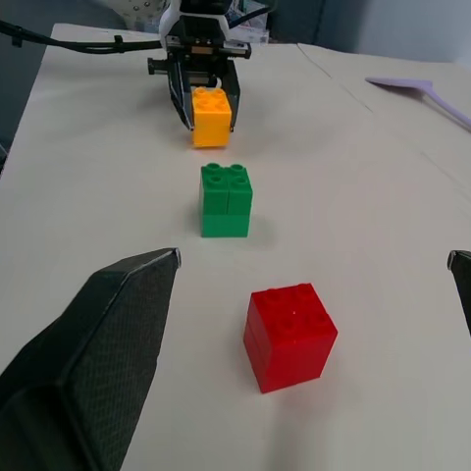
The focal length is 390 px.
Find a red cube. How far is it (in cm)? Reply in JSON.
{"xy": [290, 333], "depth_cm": 16.2}
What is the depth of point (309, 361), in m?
0.173
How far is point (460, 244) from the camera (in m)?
0.298
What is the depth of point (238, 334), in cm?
19.9
